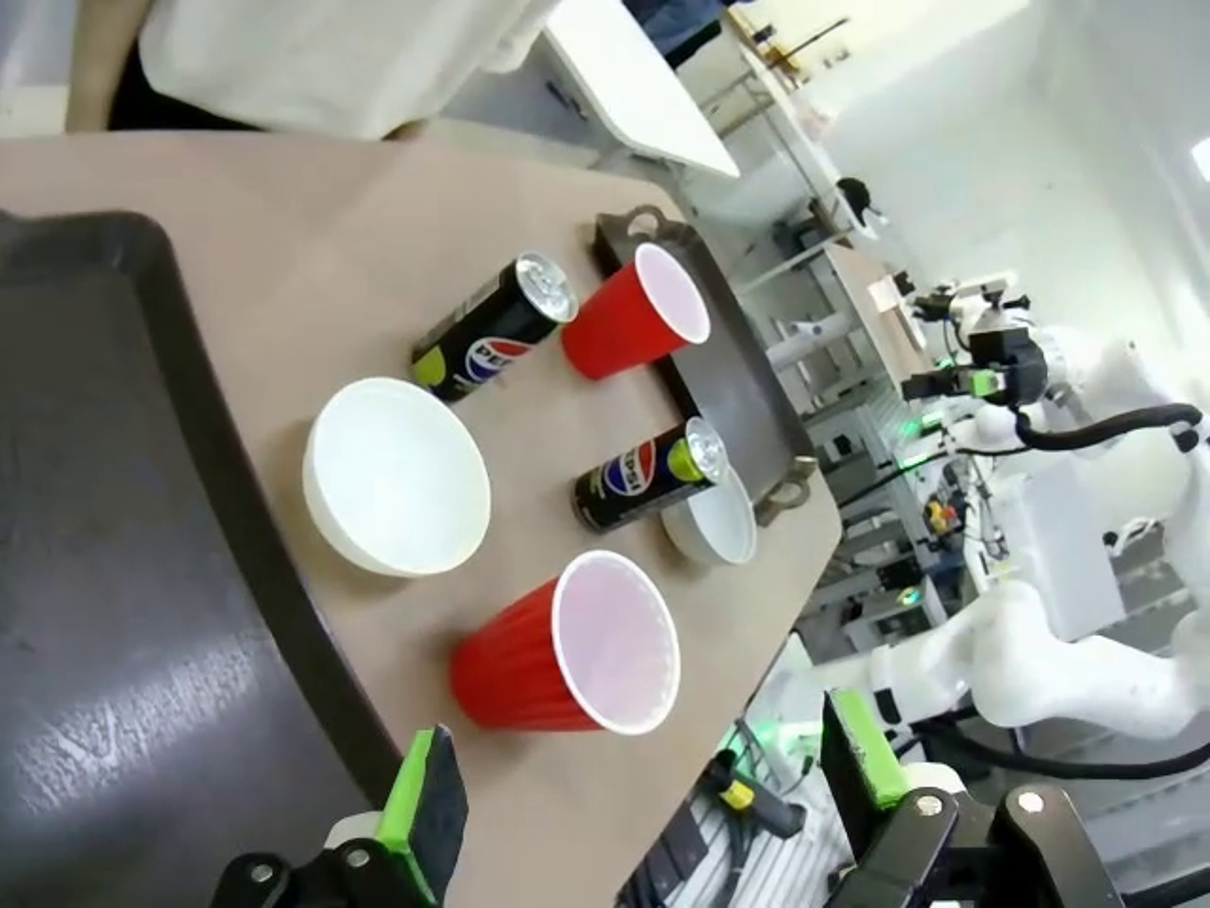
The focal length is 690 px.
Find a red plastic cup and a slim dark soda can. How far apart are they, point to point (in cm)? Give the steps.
Red plastic cup: pixel (602, 680), depth ≈ 38.1 cm
Slim dark soda can: pixel (526, 301), depth ≈ 38.8 cm
Difference in the image plane ≈ 22.2 cm
Depth difference = 38.8 − 38.1 = 0.7 cm
Total distance = √(difference in the image plane² + depth difference²) = √(22.2² + 0.7²) = 22.2 cm
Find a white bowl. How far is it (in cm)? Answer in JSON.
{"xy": [397, 490], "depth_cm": 34.7}
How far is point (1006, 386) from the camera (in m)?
0.65
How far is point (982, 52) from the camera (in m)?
2.83
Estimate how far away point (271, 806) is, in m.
0.27
